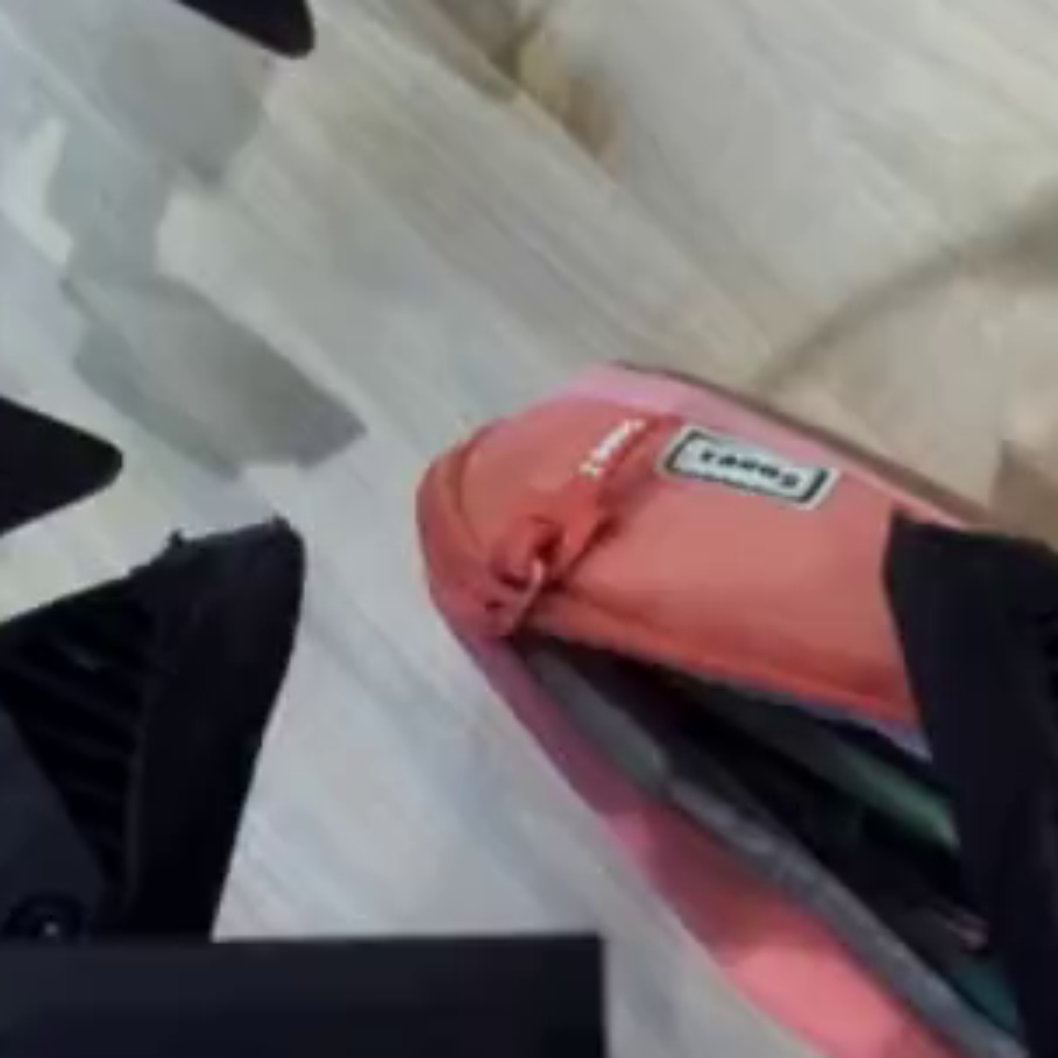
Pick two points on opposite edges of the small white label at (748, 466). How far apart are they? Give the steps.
True size: about 3.5 cm
Edges: (671, 448), (830, 487)
Size in pixels = sqrt((830 - 671)^2 + (487 - 448)^2) = 164 px
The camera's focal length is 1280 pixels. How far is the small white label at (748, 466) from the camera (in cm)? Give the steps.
Distance from the camera = focal length * true size / size in pixels = 1280 * 3.5 / 164 = 27.3 cm
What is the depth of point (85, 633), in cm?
15.1
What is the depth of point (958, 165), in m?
0.289
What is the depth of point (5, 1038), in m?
0.095
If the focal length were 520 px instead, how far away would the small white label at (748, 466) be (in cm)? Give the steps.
Distance from the camera = focal length * true size / size in pixels = 520 * 3.5 / 164 = 11.1 cm
